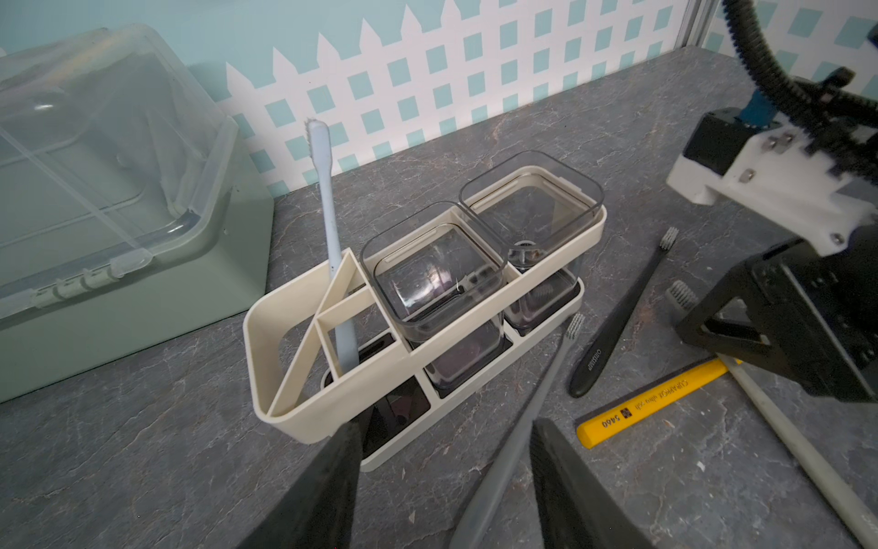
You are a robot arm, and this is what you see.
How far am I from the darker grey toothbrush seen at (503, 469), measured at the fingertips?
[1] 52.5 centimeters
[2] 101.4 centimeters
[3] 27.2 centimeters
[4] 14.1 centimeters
4
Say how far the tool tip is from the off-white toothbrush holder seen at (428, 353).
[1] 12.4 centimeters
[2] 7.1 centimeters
2
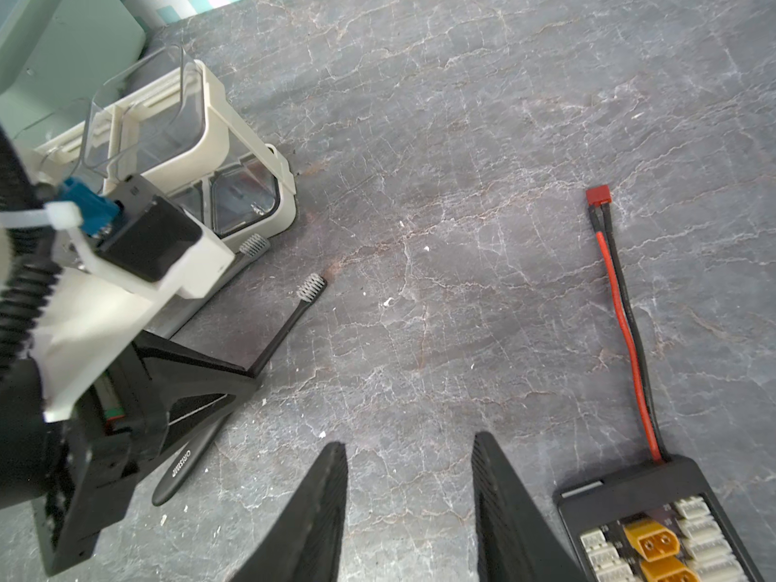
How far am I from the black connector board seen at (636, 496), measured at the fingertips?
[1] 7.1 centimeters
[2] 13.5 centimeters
2
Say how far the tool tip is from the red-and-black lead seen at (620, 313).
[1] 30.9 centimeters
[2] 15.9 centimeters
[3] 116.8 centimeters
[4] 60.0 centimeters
2
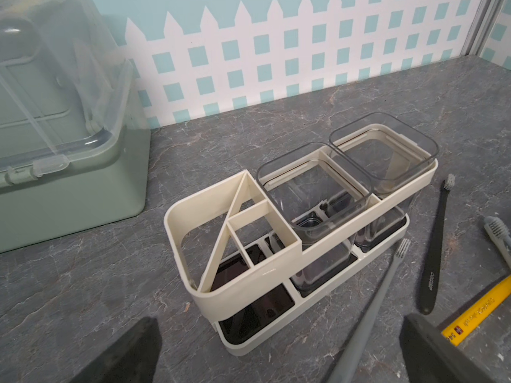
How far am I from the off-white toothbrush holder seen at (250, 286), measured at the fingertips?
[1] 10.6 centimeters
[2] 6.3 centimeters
2
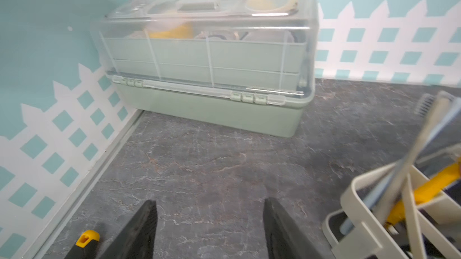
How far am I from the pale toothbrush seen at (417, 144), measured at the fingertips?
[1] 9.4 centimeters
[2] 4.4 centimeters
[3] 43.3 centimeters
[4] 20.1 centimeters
4
